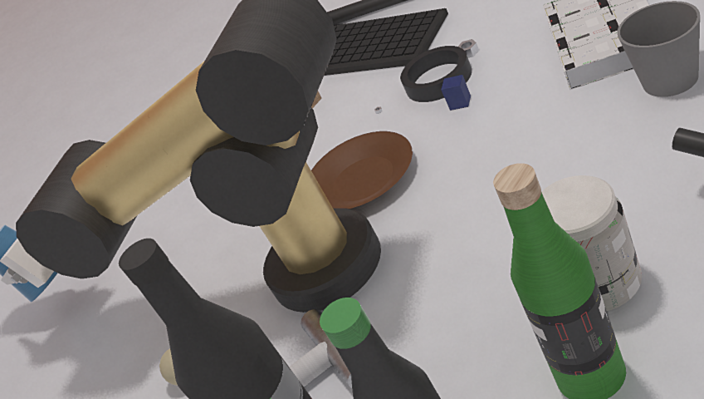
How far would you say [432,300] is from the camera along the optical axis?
860mm

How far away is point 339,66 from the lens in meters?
1.292

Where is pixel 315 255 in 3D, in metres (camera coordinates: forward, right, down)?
(0.903, -0.040, 0.061)

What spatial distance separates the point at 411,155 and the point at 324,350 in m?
0.300

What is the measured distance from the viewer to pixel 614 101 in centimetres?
97.7

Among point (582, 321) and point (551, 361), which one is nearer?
point (582, 321)

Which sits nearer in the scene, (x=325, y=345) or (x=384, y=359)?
(x=384, y=359)

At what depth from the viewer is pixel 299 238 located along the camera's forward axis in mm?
886

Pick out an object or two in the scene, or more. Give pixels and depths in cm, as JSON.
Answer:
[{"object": "cup", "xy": [668, 58], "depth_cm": 90.2}]

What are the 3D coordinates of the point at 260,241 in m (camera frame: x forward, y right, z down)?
(1.061, -0.117, 0.053)

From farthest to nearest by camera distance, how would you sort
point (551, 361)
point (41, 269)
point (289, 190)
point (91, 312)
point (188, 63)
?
point (188, 63)
point (91, 312)
point (41, 269)
point (289, 190)
point (551, 361)

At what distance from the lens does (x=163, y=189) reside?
85.2 centimetres

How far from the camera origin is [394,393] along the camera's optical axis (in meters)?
0.578

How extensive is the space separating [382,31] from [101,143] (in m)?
0.550

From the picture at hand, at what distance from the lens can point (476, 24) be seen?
1.244m

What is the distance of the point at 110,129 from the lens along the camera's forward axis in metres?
1.506

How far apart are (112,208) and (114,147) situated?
0.065m

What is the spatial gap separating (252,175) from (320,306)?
0.182 meters
